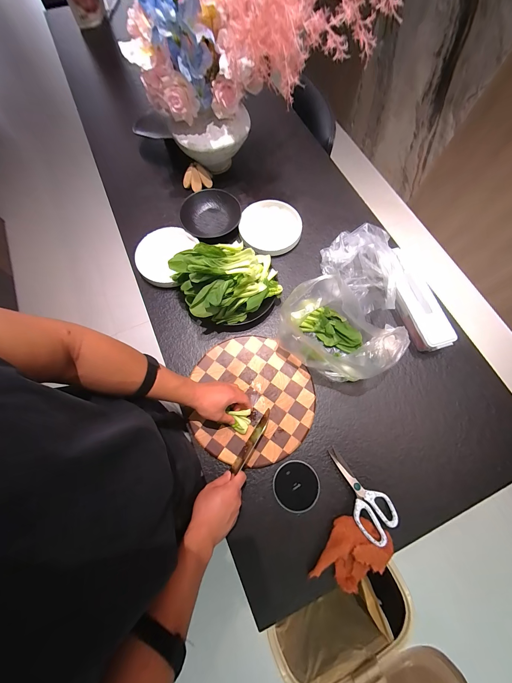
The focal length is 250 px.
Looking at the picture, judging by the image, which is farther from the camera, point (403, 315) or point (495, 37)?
point (495, 37)

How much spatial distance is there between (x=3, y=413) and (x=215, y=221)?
0.79m

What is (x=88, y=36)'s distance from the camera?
125.2 centimetres

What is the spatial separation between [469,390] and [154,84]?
116.5cm

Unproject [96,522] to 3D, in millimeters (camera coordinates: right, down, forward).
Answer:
(-158, 179, 244)

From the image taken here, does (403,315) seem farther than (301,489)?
Yes

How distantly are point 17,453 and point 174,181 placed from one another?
3.250 feet

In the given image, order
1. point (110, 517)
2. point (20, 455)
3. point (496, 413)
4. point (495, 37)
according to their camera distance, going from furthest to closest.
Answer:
1. point (495, 37)
2. point (496, 413)
3. point (110, 517)
4. point (20, 455)

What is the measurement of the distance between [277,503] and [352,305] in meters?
0.50

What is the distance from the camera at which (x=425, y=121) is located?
5.122ft

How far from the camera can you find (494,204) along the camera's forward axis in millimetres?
1427

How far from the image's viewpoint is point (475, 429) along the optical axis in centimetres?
61.8

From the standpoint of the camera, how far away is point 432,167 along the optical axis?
164.0 cm

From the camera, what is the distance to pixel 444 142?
151.8cm

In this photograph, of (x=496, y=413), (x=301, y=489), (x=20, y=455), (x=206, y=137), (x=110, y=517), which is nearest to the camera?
(x=20, y=455)

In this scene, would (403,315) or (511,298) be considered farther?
(511,298)

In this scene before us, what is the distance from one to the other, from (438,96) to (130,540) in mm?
2323

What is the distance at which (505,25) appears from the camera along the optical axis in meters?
1.14

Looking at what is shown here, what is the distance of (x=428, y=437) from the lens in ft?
2.01

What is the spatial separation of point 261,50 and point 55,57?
2.24 m

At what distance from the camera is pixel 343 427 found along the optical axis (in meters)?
0.62

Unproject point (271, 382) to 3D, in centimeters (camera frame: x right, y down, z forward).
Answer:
(3.9, 10.6, 63.9)

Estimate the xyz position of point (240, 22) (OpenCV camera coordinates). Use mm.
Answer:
(-32, -667, 536)
